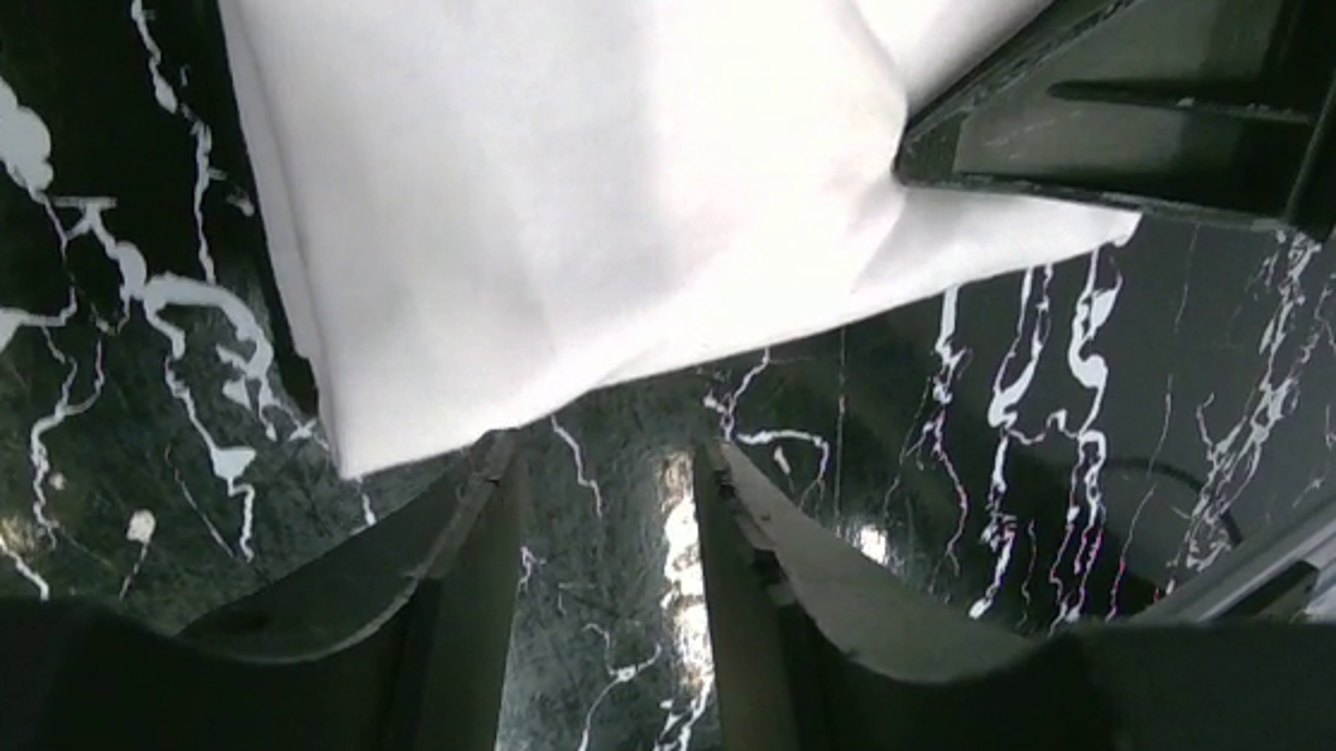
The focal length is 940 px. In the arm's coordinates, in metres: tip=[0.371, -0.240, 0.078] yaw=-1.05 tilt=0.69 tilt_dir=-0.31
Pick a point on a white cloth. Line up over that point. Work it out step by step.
White cloth: pixel (593, 25)
Spot straight below the gripper: (505, 364)
Gap right in the image: about 0.019 m
Gap up in the image: about 0.061 m
Image right, in the arm's axes = (cos(yaw), sin(yaw)) = (cos(-1.05), sin(-1.05)) = (0.498, -0.867)
Image up, in the arm's axes = (-sin(yaw), cos(yaw)) = (0.867, 0.498)
Move = gap right * image right + gap up * image up = 0.019 * (0.498, -0.867) + 0.061 * (0.867, 0.498) = (0.062, 0.014) m
Target = tip + move = (0.371, -0.240) + (0.062, 0.014) = (0.433, -0.226) m
Length of the move = sqrt(0.062^2 + 0.014^2) = 0.064 m
Already lined up (within 0.02 m)? 0.064 >= 0.02, so no
